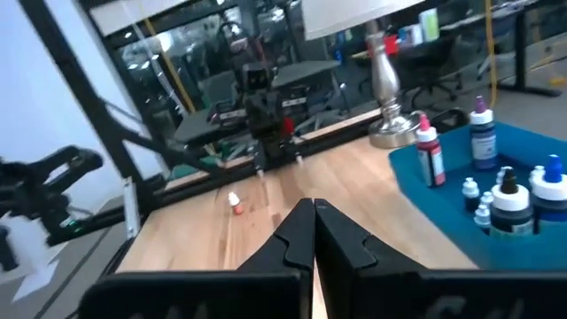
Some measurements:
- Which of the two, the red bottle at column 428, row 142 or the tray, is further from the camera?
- the red bottle
